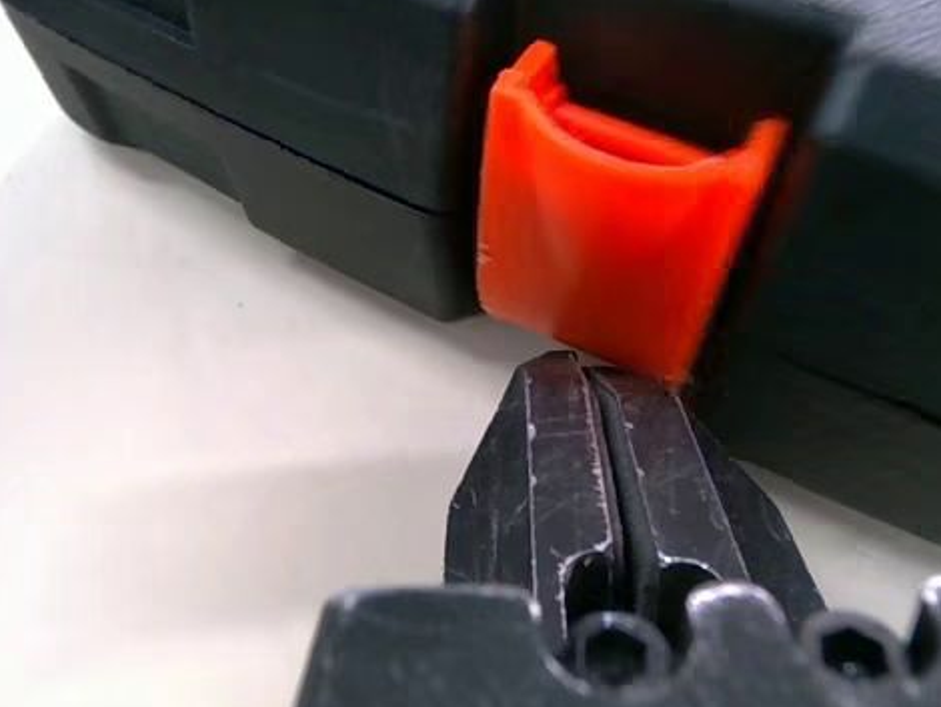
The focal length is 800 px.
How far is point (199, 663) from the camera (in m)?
0.091
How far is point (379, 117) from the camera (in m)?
0.086
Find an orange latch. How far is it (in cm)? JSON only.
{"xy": [621, 243], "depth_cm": 7.9}
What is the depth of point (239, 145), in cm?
10.6
